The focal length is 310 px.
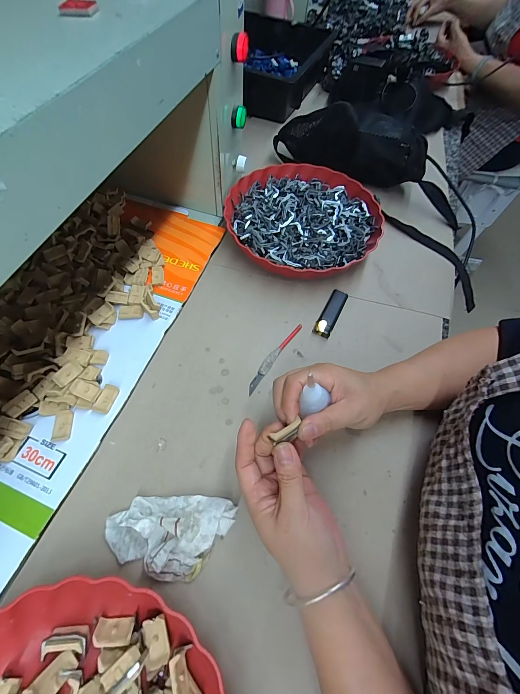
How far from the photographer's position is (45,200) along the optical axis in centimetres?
18.7

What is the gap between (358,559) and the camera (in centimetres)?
31.8

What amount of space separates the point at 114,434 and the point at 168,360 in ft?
0.347

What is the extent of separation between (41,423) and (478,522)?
0.414m

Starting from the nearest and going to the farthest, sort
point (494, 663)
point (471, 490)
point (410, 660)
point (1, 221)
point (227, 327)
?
1. point (1, 221)
2. point (494, 663)
3. point (471, 490)
4. point (410, 660)
5. point (227, 327)

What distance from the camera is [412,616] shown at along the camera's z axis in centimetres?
30.4

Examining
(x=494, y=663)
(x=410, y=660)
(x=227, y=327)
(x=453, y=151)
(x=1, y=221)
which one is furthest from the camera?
(x=453, y=151)

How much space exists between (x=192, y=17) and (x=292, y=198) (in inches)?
11.07

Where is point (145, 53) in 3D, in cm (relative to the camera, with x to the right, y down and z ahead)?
(-9.1, -23.1, 22.4)

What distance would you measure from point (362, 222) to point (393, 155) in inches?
6.10

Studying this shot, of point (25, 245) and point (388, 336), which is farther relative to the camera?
point (388, 336)

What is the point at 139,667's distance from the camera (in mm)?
250

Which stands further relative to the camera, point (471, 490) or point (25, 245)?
point (471, 490)

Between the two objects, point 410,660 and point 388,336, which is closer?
point 410,660

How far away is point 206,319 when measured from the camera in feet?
1.410

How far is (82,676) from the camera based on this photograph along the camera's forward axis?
0.855 ft

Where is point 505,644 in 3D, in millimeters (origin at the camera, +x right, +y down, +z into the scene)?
(136, 165, 191)

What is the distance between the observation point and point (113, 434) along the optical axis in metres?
0.353

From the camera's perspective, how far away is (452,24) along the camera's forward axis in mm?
1012

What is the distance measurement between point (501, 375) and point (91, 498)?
39.9 cm

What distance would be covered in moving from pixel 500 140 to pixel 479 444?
3.988 ft

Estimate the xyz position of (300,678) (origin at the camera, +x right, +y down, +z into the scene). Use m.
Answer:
(0.032, 0.277, 0.280)

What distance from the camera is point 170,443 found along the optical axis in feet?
1.165
